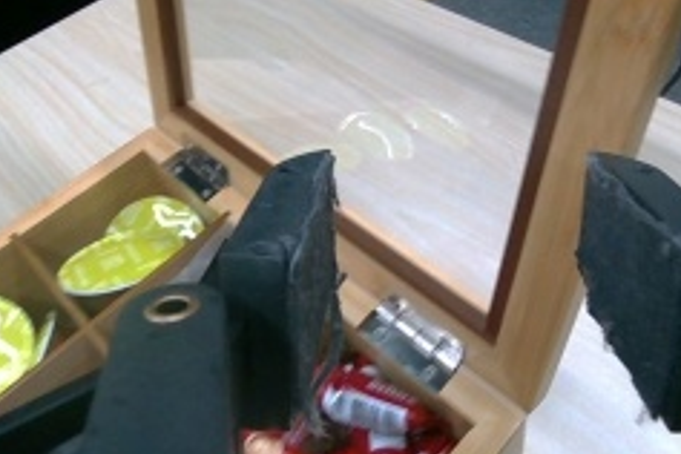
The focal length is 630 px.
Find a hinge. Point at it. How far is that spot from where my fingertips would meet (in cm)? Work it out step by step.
Where the fingertips would meet: at (453, 193), depth ≈ 11.2 cm
Hinge: at (423, 349), depth ≈ 22.3 cm
Forward = object depth − fingertip depth = 22.3 − 11.2 = 11.1 cm
Right of the fingertips ≈ -0.2 cm
Down from the fingertips ≈ 6.2 cm
Distance = √(forward² + right² + down²) = √(11.1² + (-0.2)² + 6.2²) = 12.7 cm
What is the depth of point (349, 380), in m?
0.226
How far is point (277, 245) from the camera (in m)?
0.072
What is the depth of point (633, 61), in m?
0.134
